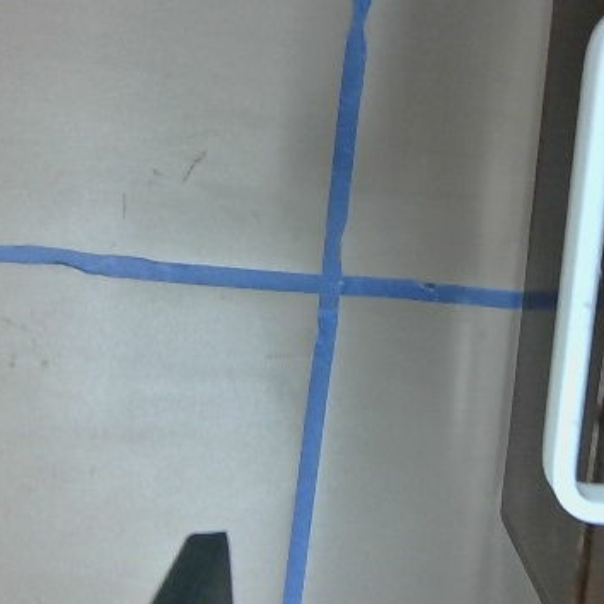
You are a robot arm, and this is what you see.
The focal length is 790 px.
Relative to the end effector, the pale bent handle near (591,502) falls on the right.
In the gripper's forward direction, the gap from the tips to the pale bent handle near (591,502) measures 9.8 centimeters.
